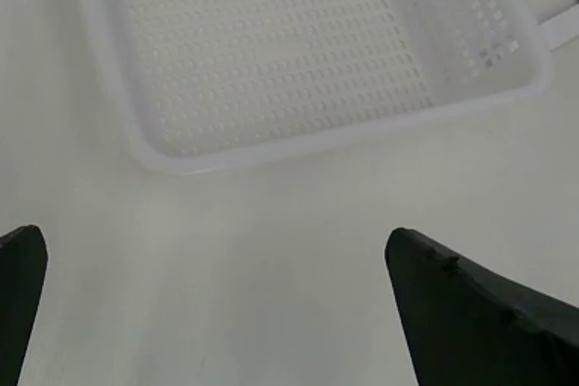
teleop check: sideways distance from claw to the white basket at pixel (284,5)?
2 inches to the right
